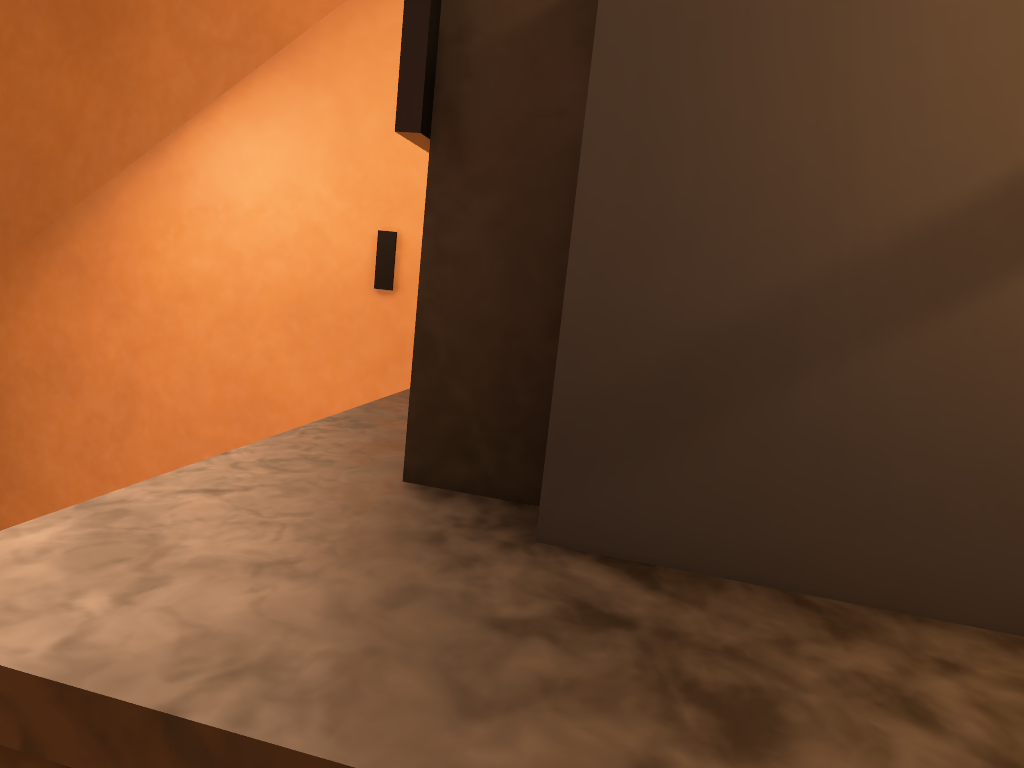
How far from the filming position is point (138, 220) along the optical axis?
7.152 feet

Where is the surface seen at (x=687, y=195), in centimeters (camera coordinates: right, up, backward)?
(10.4, 11.1, -37.6)

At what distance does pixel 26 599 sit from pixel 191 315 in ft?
6.891

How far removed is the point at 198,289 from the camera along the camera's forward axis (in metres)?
2.160

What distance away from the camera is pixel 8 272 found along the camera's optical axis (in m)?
2.335

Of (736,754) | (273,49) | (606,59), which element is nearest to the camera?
(736,754)

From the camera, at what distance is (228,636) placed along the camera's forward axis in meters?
0.285

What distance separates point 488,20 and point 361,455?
0.368 metres

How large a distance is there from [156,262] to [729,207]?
2.278 meters

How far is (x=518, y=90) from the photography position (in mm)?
459

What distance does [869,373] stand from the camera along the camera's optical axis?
0.366m

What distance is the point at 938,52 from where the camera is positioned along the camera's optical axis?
33.9 centimetres

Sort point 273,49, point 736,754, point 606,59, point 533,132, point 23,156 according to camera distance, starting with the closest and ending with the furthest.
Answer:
point 736,754, point 606,59, point 533,132, point 273,49, point 23,156

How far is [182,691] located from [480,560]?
0.179m

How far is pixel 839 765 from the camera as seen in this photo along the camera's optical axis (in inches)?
9.60

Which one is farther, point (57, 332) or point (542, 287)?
point (57, 332)

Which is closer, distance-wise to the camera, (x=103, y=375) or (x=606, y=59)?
(x=606, y=59)

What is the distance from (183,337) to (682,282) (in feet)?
7.207

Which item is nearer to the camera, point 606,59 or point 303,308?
point 606,59

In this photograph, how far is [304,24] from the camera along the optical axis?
1956 millimetres

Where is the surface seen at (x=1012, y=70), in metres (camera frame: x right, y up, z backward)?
(0.261, 0.163, -0.332)

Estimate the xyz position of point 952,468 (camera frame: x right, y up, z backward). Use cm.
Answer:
(25.0, -4.8, -36.3)

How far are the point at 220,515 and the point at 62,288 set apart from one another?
2391 millimetres
